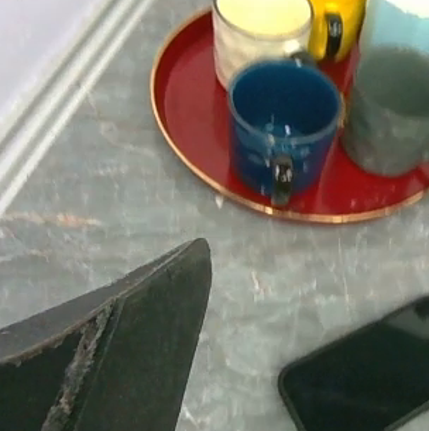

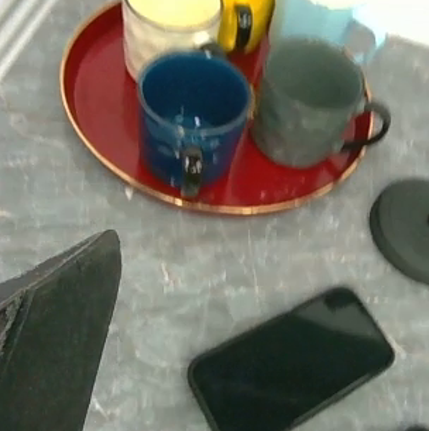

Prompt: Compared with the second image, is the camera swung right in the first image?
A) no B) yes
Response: A)

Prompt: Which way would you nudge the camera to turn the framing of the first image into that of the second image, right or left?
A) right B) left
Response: A)

